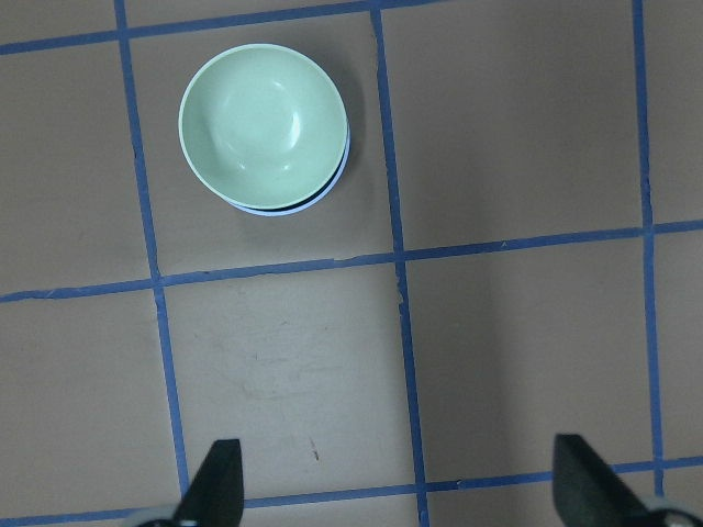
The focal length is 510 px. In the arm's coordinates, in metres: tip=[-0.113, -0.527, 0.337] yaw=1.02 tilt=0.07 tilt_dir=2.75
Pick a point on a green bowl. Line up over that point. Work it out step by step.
Green bowl: at (261, 115)
Spot straight below the gripper: (374, 308)
Offset right in the image ≈ -0.102 m
Offset up in the image ≈ 0.185 m
Image right, in the arm's axes = (cos(yaw), sin(yaw)) = (cos(1.02), sin(1.02)) = (0.523, 0.852)
Image up, in the arm's axes = (-sin(yaw), cos(yaw)) = (-0.852, 0.523)
Move = offset right × image right + offset up × image up = -0.102 × (0.523, 0.852) + 0.185 × (-0.852, 0.523) = (-0.211, 0.010) m
Target = tip + move = (-0.113, -0.527) + (-0.211, 0.010) = (-0.324, -0.517) m
Distance to move = √((-0.211)² + 0.010²) = 0.211 m
Lined up before the move (within 0.02 m)? 0.211 ≥ 0.02, so no
